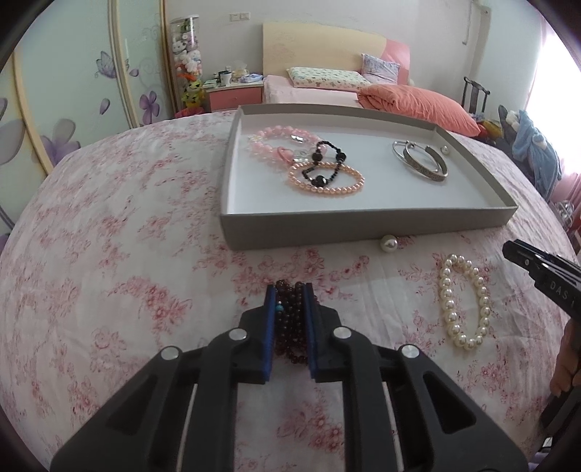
In this picture, how far from the camera is the floral bedspread at (108,272)?
About 0.13 meters.
the depth at the spot at (350,211)?
0.13 meters, roughly.
Estimate the distance between the camera and the spot at (236,62).
Depth: 1.52 meters.
Report the depth value at the spot at (117,236).
0.15 meters.
Need depth of the spot at (167,75) from the camera.
The camera is 1.41 meters from the spot at (167,75).
What's the range from the camera to the spot at (464,284)?
0.14 meters or so.
How far does the camera sit from the spot at (409,72)?
Depth: 1.70 meters.
Kindly provide the distance between the spot at (464,284) and the floral bedspread at (108,272).
My estimate is 0.29 meters.
